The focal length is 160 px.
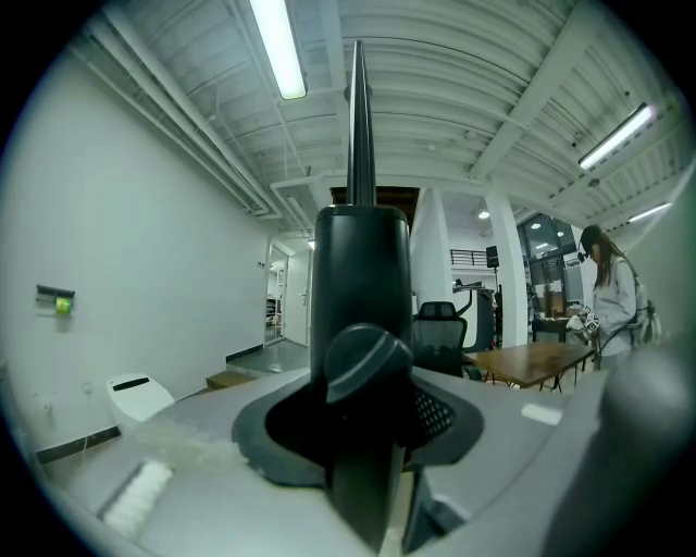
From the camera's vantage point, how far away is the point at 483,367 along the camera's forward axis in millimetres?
790

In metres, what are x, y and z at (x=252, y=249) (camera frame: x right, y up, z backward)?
(-1.604, 0.517, -2.431)

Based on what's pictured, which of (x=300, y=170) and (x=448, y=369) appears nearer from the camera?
(x=448, y=369)

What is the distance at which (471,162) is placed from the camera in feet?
5.075

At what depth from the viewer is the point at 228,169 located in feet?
4.338

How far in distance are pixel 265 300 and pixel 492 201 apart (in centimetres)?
397.1

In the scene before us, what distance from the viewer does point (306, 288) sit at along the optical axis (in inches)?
139.84

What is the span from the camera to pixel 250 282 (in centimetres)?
241.2

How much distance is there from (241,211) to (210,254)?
875 millimetres

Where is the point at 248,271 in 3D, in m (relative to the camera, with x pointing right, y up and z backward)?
(-1.621, 0.155, -2.353)

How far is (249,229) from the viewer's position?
2301mm

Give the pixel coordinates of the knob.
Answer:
[364,366]

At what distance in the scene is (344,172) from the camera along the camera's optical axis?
1.711 m

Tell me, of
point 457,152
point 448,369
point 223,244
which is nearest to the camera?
point 448,369

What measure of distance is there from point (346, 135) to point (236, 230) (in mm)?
1868

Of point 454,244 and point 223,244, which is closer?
point 223,244

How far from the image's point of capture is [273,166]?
1782mm

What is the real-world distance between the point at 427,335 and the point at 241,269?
8.355 feet
